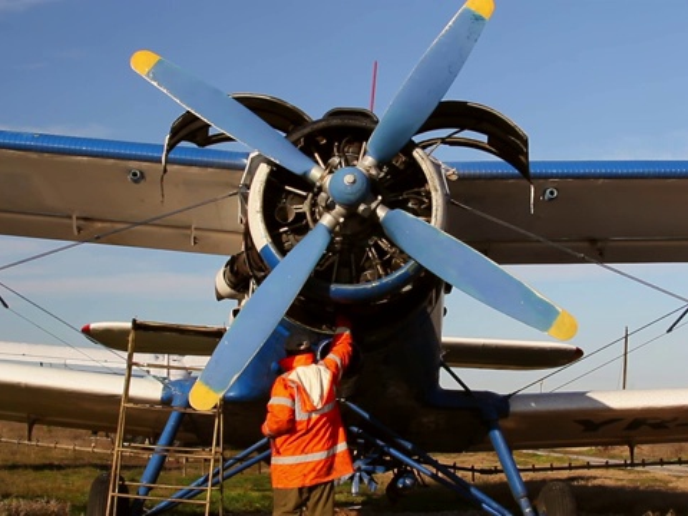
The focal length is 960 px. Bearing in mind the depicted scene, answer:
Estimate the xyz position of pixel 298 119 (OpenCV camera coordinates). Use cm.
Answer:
(-33, -101, 701)

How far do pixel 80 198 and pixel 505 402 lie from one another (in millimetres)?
4212

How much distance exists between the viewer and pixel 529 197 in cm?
846

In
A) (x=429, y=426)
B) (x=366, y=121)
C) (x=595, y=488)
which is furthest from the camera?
(x=595, y=488)

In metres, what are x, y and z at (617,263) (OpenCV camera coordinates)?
(2.79, 0.05, 9.66)

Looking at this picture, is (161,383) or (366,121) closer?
(366,121)

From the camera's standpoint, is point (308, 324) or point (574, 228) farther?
point (574, 228)

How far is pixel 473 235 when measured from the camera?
923cm

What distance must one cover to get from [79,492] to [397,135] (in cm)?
814

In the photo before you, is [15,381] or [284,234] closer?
[284,234]

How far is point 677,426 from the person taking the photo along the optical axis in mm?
9176

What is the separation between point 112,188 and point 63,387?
182 cm

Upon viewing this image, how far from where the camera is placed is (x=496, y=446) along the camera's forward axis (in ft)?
25.4

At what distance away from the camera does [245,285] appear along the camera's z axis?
785 centimetres

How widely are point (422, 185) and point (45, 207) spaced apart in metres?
4.08

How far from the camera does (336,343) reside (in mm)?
6399

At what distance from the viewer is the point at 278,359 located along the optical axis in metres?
7.11

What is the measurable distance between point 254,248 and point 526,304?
1.91m

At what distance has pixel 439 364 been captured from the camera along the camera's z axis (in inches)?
305

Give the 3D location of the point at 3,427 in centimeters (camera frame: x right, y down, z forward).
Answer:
(-1302, 650, 3728)

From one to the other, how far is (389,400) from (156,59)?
312 cm

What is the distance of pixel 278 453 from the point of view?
6115 mm

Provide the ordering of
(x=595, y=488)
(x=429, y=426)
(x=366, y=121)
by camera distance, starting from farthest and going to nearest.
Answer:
1. (x=595, y=488)
2. (x=429, y=426)
3. (x=366, y=121)
